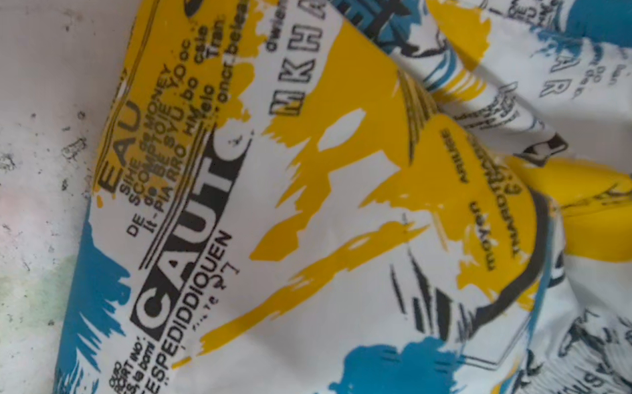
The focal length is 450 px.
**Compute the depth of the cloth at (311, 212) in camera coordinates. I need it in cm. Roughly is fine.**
13 cm

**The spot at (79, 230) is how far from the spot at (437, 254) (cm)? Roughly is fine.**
12 cm

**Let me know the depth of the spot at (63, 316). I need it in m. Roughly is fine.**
0.15 m

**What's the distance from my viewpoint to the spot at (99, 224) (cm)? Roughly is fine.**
12 cm

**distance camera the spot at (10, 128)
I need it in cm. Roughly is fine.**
13 cm

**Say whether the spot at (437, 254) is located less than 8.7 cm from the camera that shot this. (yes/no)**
No

